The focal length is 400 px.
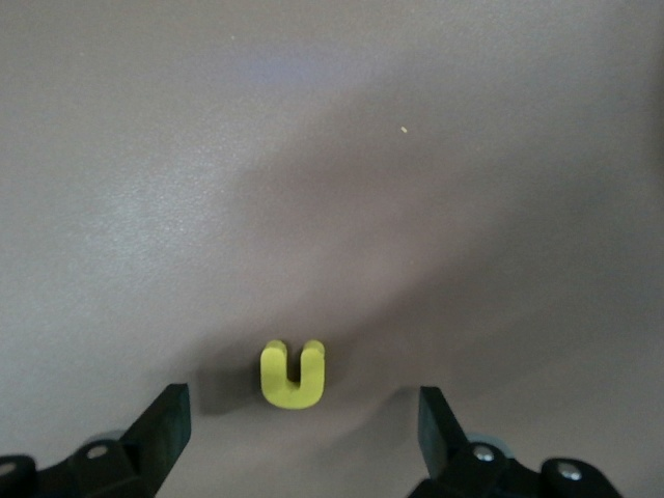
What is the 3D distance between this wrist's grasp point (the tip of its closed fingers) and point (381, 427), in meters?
0.032

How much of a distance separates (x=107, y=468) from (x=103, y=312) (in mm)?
68

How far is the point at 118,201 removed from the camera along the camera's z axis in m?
0.146

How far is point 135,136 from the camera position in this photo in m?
0.142

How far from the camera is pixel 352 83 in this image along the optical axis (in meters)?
0.139

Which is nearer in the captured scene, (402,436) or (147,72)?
(147,72)

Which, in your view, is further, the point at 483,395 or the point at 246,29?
the point at 483,395

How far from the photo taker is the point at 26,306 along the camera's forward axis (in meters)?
0.152

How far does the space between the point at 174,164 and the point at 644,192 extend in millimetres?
170

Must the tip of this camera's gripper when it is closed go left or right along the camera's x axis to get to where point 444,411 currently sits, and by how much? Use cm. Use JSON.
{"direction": "right", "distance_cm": 4.6}

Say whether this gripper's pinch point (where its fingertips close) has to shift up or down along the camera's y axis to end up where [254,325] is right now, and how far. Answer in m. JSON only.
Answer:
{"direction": "up", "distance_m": 0.031}

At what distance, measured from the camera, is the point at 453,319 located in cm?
15.2

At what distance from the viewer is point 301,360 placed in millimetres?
148

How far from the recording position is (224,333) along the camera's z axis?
0.153 m

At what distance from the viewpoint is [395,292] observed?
0.150 metres

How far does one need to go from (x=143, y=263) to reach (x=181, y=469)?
8.6 centimetres

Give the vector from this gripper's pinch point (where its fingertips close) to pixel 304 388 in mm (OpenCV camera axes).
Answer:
(0, -9, -15)

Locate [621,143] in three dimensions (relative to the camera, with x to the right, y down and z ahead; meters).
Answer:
(0.102, -0.038, 0.141)

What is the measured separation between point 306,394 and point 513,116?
4.91 inches

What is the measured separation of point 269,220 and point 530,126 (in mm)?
99

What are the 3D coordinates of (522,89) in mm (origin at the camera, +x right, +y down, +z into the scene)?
(65, -56, 139)

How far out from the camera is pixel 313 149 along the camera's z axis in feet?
0.467

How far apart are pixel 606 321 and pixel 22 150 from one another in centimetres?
22.5

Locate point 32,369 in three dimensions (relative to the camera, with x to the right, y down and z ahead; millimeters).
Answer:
(-118, 47, 156)

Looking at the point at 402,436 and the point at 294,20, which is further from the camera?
the point at 402,436
